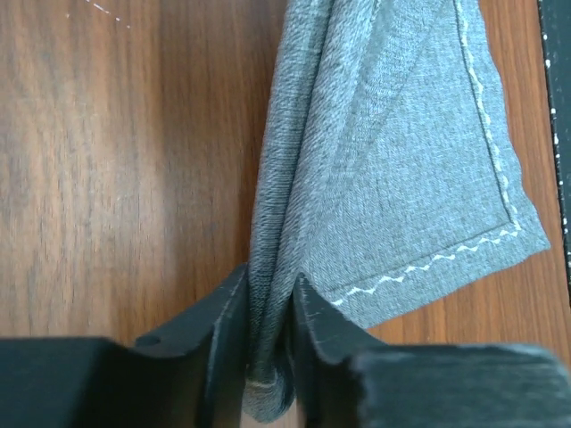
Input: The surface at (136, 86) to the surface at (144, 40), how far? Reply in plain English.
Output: About 0.9 inches.
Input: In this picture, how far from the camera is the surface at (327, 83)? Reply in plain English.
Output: I'd say 5.2 inches.
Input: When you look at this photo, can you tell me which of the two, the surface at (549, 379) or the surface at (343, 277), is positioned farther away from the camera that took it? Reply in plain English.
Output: Probably the surface at (343, 277).
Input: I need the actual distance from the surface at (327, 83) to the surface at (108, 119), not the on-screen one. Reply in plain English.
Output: I'd say 3.9 inches.
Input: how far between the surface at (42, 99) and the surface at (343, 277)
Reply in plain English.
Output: Around 6.4 inches, point to point.
